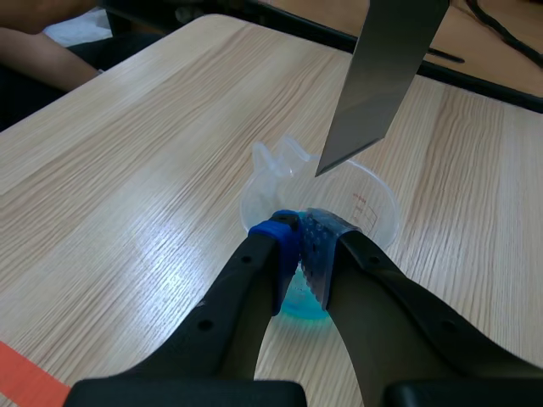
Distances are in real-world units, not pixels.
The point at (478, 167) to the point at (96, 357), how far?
A string stretched from the point at (478, 167) to the point at (96, 357) would measure 0.401 meters.
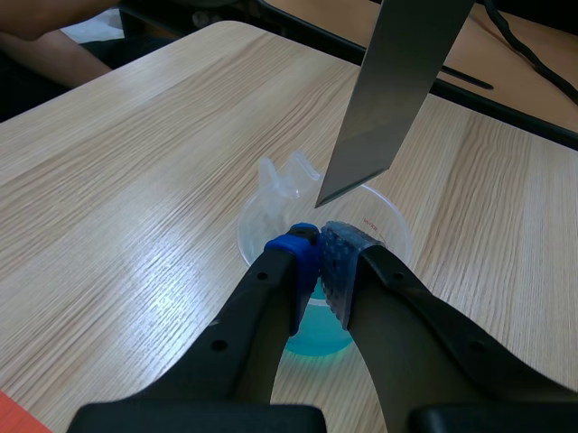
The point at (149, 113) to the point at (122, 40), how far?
A string stretched from the point at (149, 113) to the point at (122, 40) would measure 0.413 meters.
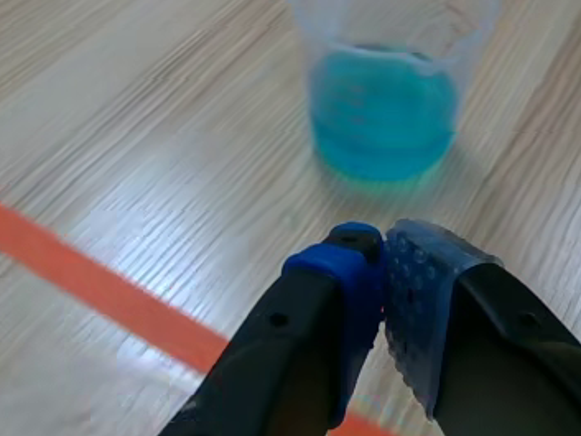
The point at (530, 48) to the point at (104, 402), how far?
A string stretched from the point at (530, 48) to the point at (104, 402) would measure 0.325 meters.
